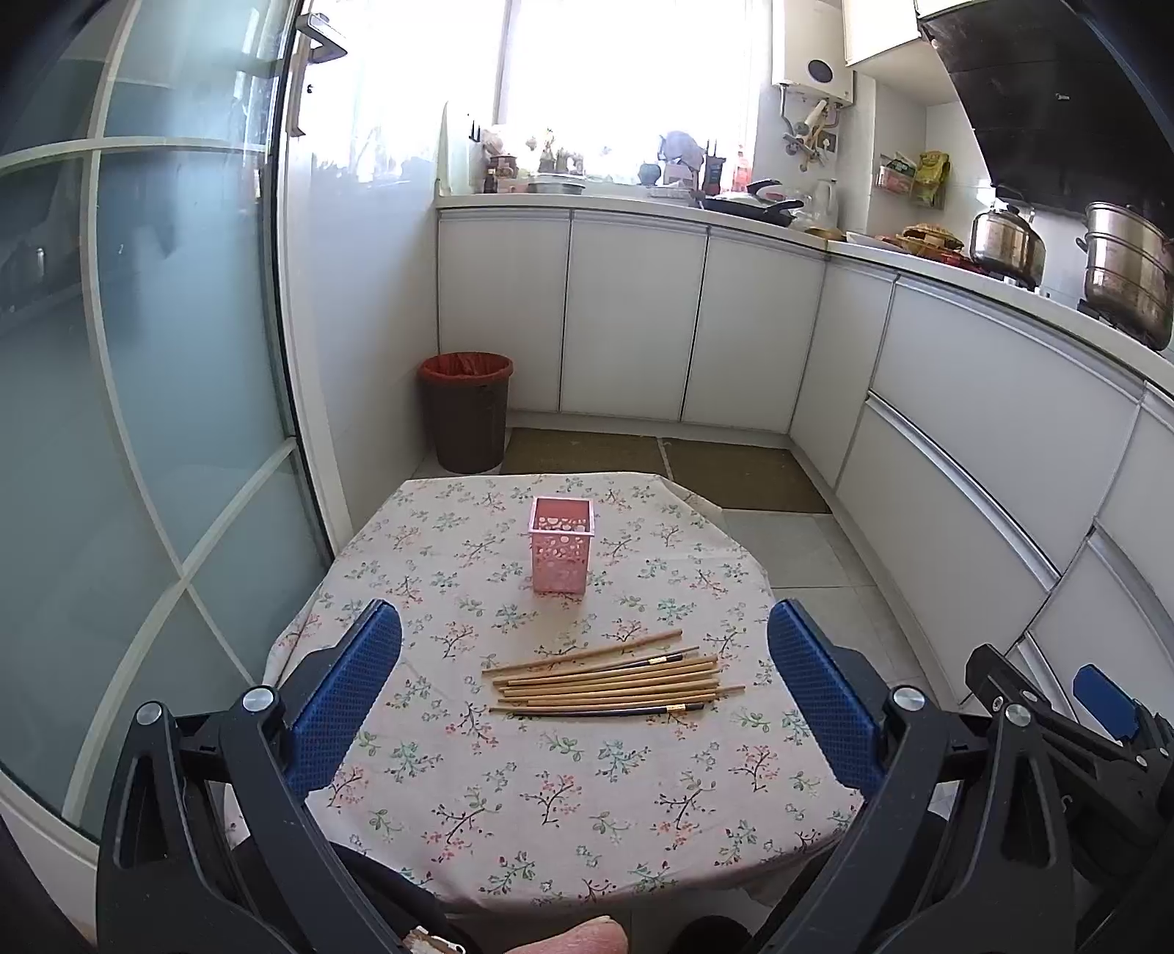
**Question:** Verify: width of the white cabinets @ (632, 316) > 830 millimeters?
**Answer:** No

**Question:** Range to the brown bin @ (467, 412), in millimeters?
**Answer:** About 1162 millimeters

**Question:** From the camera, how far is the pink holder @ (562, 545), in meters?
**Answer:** About 0.524 meters

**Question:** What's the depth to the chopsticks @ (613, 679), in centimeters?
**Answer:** About 45.3 centimeters

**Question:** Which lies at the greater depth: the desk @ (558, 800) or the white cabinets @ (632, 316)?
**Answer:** The white cabinets

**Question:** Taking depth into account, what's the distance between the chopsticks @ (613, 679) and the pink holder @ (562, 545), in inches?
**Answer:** About 6.5 inches

